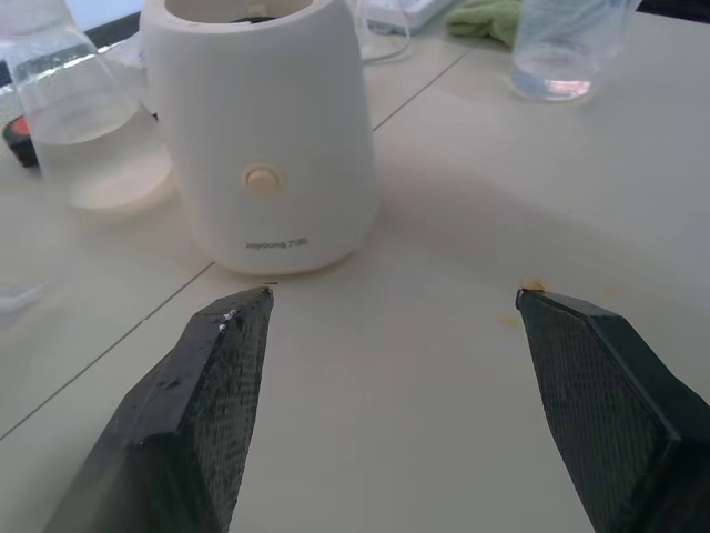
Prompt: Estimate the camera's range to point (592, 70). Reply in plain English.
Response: Maybe 41.6 cm.

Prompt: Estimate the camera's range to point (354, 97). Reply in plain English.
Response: Maybe 24.5 cm.

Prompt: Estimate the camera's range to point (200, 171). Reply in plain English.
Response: Maybe 24.3 cm.

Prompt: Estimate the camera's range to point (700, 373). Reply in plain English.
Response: Maybe 21.8 cm.

